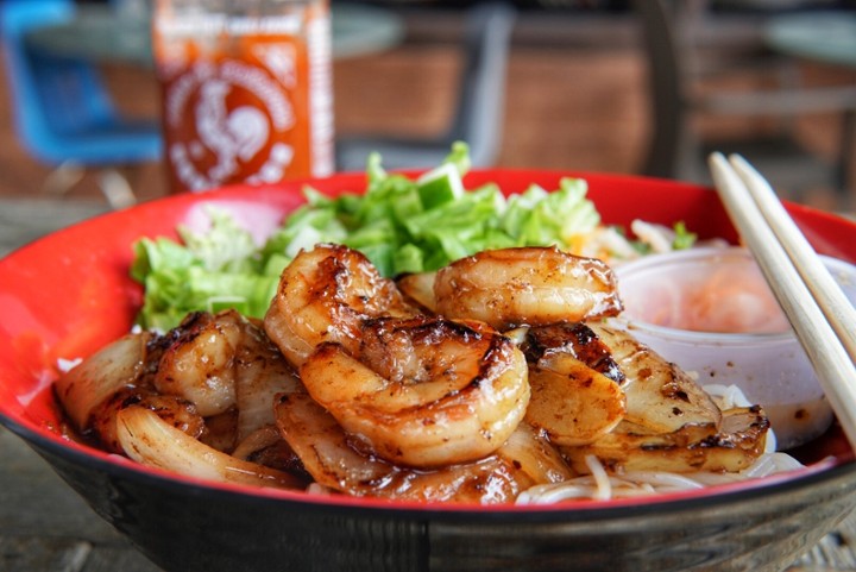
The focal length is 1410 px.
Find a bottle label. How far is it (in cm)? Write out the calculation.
Location: (246, 99)
Edges: (165, 111), (329, 87)
Size in pixels = sqrt((329 - 165)^2 + (111 - 87)^2) = 166 px
True size ≈ 5.9 cm
Depth = focal length * true size / size in pixels = 1410 * 5.9 / 166 = 50.1 cm
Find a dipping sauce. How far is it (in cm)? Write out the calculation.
Location: (705, 295)
Edges: (623, 288), (778, 302)
Size in pixels = sqrt((778 - 623)^2 + (302 - 288)^2) = 156 px
True size ≈ 4.3 cm
Depth = focal length * true size / size in pixels = 1410 * 4.3 / 156 = 38.9 cm
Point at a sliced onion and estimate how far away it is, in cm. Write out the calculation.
Location: (188, 452)
Edges: (117, 426), (300, 485)
Size in pixels = sqrt((300 - 117)^2 + (485 - 426)^2) = 192 px
True size ≈ 4.1 cm
Depth = focal length * true size / size in pixels = 1410 * 4.1 / 192 = 30.1 cm
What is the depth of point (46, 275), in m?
0.37
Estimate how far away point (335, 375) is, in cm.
28.7
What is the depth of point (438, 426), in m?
0.28
